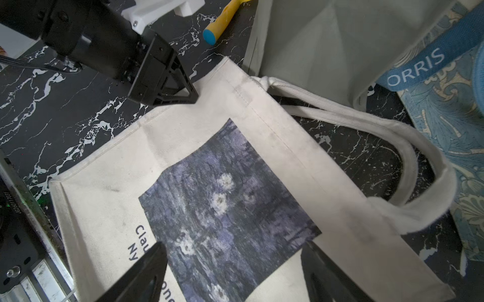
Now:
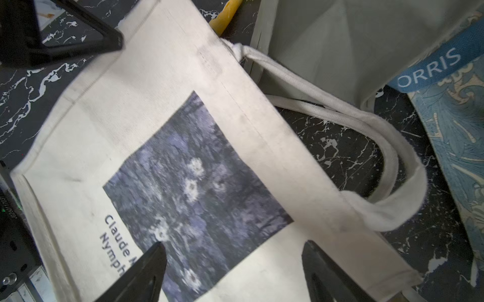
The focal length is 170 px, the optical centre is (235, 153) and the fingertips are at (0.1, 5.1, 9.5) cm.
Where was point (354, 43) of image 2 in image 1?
[342, 43]
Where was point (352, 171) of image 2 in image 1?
[345, 165]
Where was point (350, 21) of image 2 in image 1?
[340, 24]
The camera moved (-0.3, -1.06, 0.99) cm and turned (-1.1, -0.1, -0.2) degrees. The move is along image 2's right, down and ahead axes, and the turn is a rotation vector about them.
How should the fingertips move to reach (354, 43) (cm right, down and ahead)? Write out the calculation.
Same point in image 1: (342, 43)
Lens distortion: small
With the camera's turn undone = (342, 43) rotated by (1.1, 0.1, 0.2) degrees = (344, 39)
Disparity in x = 344 - 354 = -10 px
Pixels from centre = 344 - 235 = 109 px
Depth = (focal length · move right - pixels from centre · move ahead) / disparity = (170 · (-0.3) - 109 · 0.99) / (-10) = (-51 - 107.91) / (-10) = -158.91 / (-10) = 15.9 cm
Right of the camera ≈ 11.2 cm
Down from the camera ≈ -9.6 cm
From the fingertips = (right, down, depth) - fingertips = (11.2, -9.6, 15.9) - (0.1, 5.1, 9.5) = (11.1, -14.7, 6.4) cm
Between the fingers? no
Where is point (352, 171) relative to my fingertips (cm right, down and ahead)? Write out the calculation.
Same point in image 1: (345, 165)
Lens distortion: small
With the camera's turn undone = (345, 165) rotated by (1.1, 0.1, 0.2) degrees = (345, 162)
Disparity in y = 162 - 171 = -9 px, too small to triangulate
Depth ≈ 24.6 cm
Right of the camera ≈ 17.1 cm
Down from the camera ≈ 2.4 cm
From the fingertips = (right, down, depth) - fingertips = (17.1, 2.4, 24.6) - (0.1, 5.1, 9.5) = (17.0, -2.7, 15.1) cm
Between the fingers? no
